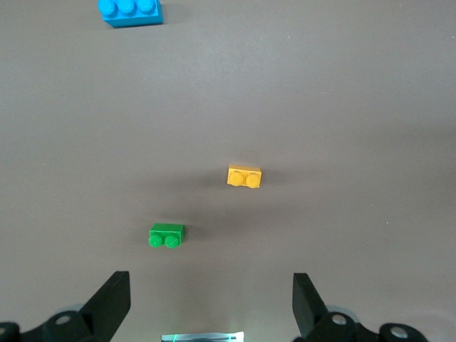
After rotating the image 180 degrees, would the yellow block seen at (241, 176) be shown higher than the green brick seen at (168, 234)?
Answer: no
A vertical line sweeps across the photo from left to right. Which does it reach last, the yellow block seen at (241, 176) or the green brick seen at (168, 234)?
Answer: the yellow block
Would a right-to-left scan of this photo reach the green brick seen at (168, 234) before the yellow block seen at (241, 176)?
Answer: no
